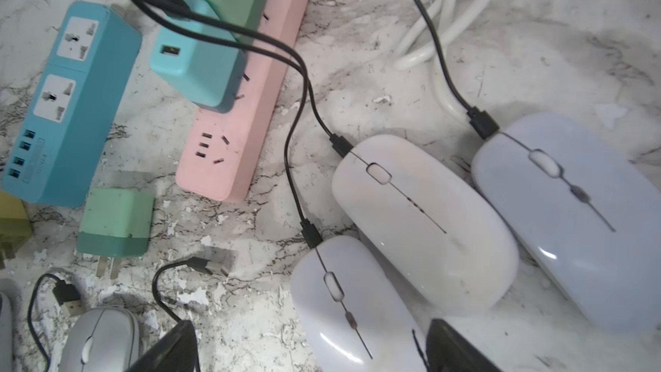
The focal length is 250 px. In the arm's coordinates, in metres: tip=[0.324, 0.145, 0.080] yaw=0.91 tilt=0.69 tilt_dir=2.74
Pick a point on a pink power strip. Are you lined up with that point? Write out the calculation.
Pink power strip: pixel (238, 124)
Where the gripper would land if lowered straight down: (323, 306)
Error right in the picture ≈ -0.054 m
Error up in the picture ≈ 0.104 m
Picture right, in the arm's axes = (cos(yaw), sin(yaw)) = (cos(0.91), sin(0.91)) = (0.614, 0.790)
Picture up, in the arm's axes = (-sin(yaw), cos(yaw)) = (-0.790, 0.614)
Move = error right × picture right + error up × picture up = -0.054 × (0.614, 0.790) + 0.104 × (-0.790, 0.614) = (-0.115, 0.021) m
Target = tip + move = (0.324, 0.145) + (-0.115, 0.021) = (0.209, 0.166) m
Length of the move = √((-0.115)² + 0.021²) = 0.117 m
Lined up (within 0.02 m)? 0.117 ≥ 0.02, so no
